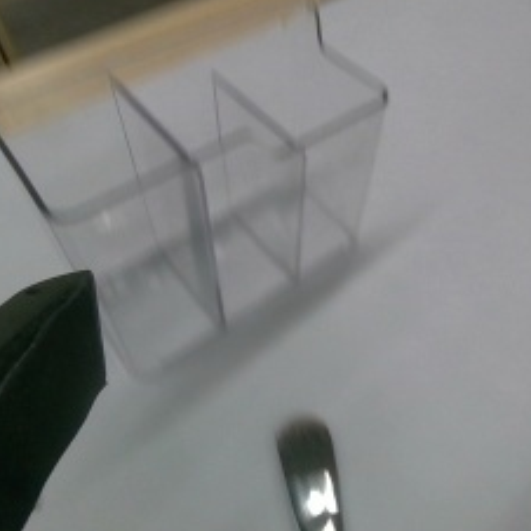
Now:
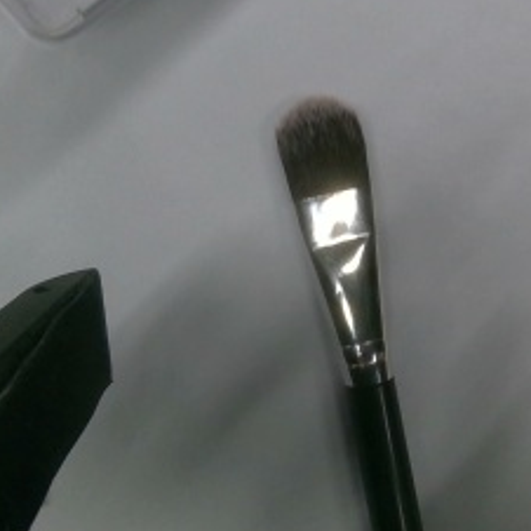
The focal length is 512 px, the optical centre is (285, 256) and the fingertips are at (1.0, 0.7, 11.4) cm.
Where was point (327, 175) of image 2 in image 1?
[309, 461]
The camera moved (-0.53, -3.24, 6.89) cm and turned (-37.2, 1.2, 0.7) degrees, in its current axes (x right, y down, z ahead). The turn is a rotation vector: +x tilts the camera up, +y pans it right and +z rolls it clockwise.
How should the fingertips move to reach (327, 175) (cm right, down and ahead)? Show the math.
Same point in image 1: (309, 461)
Lens distortion: small
With the camera's turn undone = (309, 461) rotated by (37.2, -1.2, -0.7) degrees = (298, 115)
Parallax in y = 115 - 175 = -60 px
Pixels from centre = 115 - 256 = -141 px
Depth = (focal length × move down - pixels from centre × move ahead) / parallax = (512 × (-3.24) - (-141) × 6.89) / (-60) = (-1658.88 - (-971.49)) / (-60) = -687.39 / (-60) = 11.5 cm
Right of the camera = (x - centre x) × depth / focal length = (327 - 285) × 11.5 / 512 = 0.9 cm
Down from the camera = (y - centre y) × depth / focal length = (175 - 256) × 11.5 / 512 = -1.8 cm
From the fingertips = (right, down, depth) - fingertips = (0.9, -1.8, 11.5) - (1.0, 0.7, 11.4) = (-0.1, -2.5, 0.1) cm
Would the fingertips close on that exact spot? no
